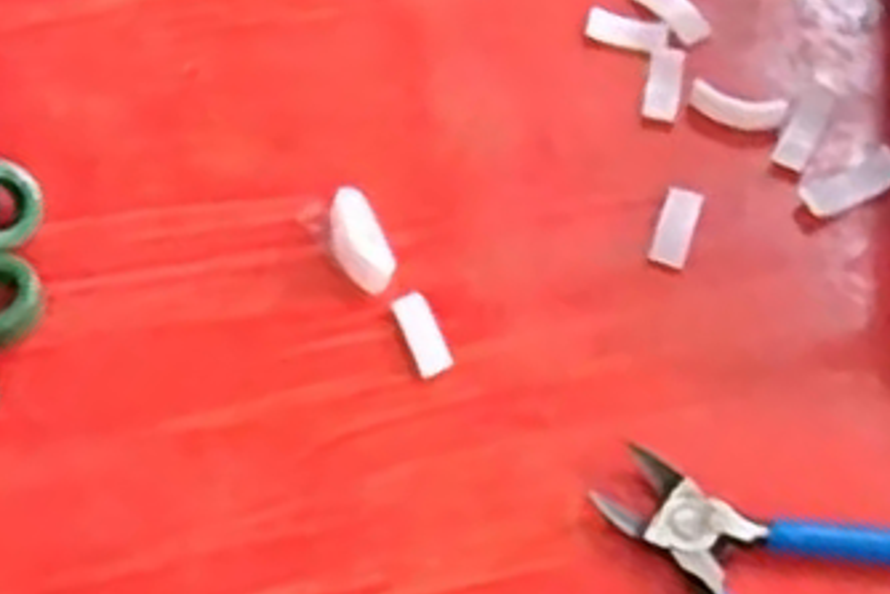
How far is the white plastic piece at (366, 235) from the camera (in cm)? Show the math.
Opposite edges: (335, 192), (383, 295)
Real span ≈ 3.9 cm
Span in the image = √((383 − 335)² + (295 − 192)²) = 114 px
Focal length ≈ 1540 px
Distance from the camera = focal length × real span ÷ span in the image = 1540 × 3.9 ÷ 114 = 52.7 cm
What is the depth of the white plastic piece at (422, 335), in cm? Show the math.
Opposite edges: (405, 293), (439, 376)
Real span ≈ 3.0 cm
Span in the image = √((439 − 405)² + (376 − 293)²) = 90 px
Distance from the camera = focal length × real span ÷ span in the image = 1540 × 3.0 ÷ 90 = 51.3 cm
